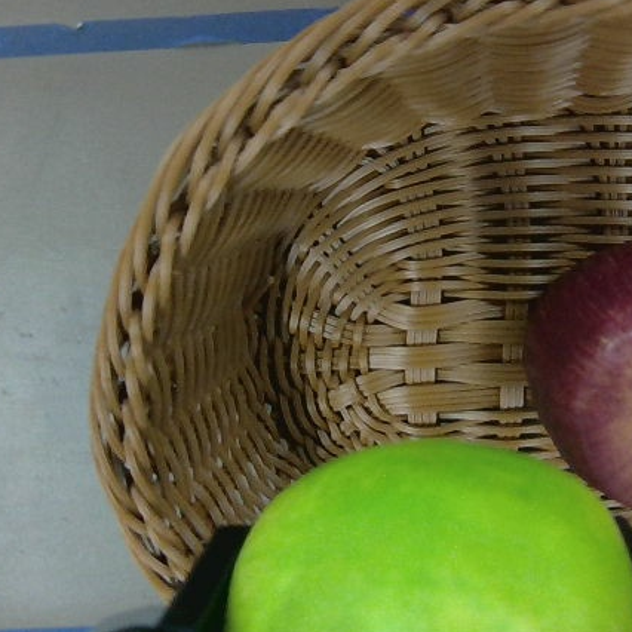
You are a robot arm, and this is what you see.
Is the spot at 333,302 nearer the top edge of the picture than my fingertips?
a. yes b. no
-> a
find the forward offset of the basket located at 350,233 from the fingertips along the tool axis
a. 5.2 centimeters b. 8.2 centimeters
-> b
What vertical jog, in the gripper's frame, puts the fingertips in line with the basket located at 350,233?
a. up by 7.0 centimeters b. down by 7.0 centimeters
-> a
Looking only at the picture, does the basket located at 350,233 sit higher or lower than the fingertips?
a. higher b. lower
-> a
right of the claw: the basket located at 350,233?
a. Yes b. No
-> b
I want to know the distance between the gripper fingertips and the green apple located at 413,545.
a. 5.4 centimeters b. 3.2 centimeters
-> a
